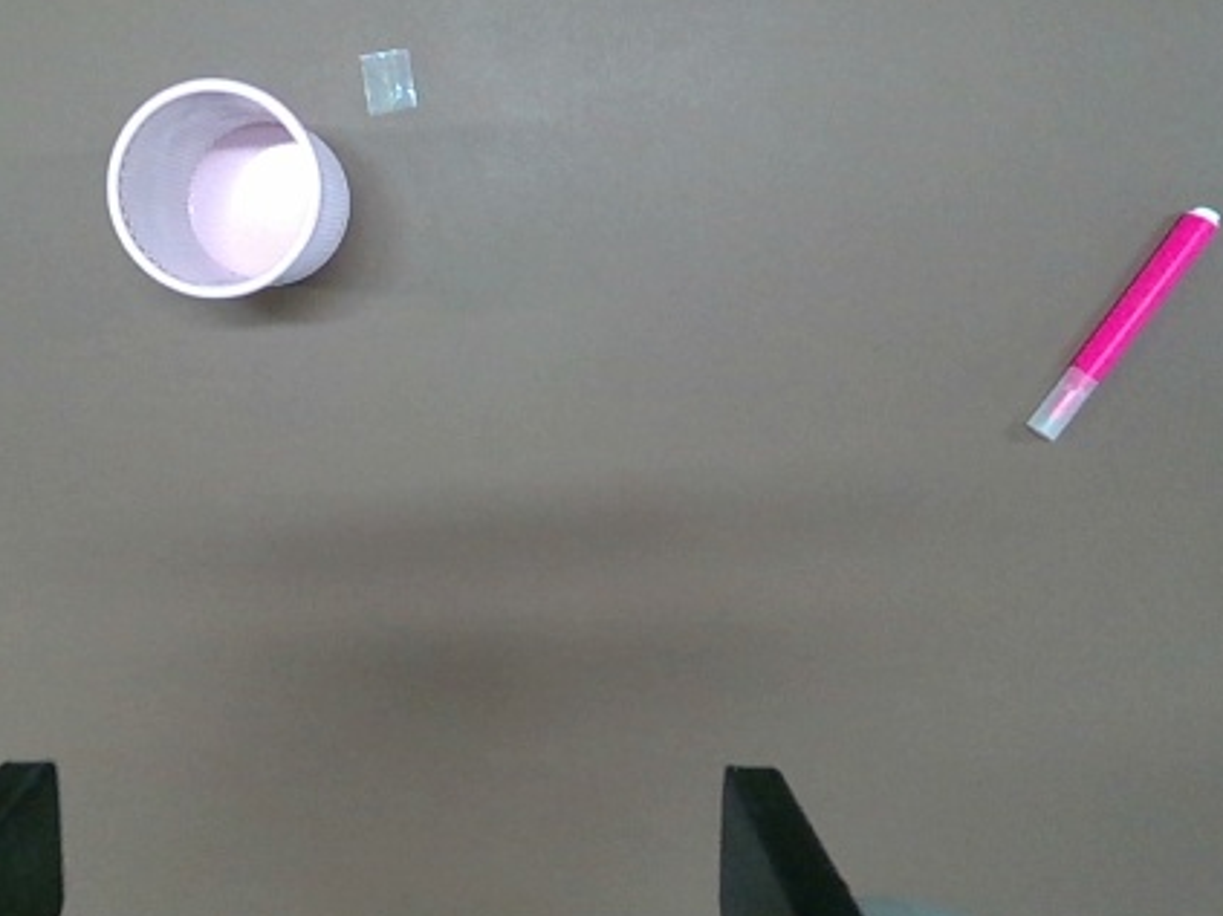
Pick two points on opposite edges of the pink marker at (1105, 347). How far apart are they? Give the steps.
Real span ≈ 13.2 cm
Edge pixels: (1039, 435), (1210, 209)
Span in pixels = √((1210 - 1039)² + (435 - 209)²) = 283 px
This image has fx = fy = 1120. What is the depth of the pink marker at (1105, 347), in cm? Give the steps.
Depth = focal length · real span / span in pixels = 1120 · 13.2 / 283 = 52.2 cm
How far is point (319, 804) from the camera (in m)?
0.587
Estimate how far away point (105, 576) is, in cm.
58.1
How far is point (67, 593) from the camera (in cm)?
58.3
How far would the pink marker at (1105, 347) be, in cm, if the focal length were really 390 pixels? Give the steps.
Depth = focal length · real span / span in pixels = 390 · 13.2 / 283 = 18.2 cm
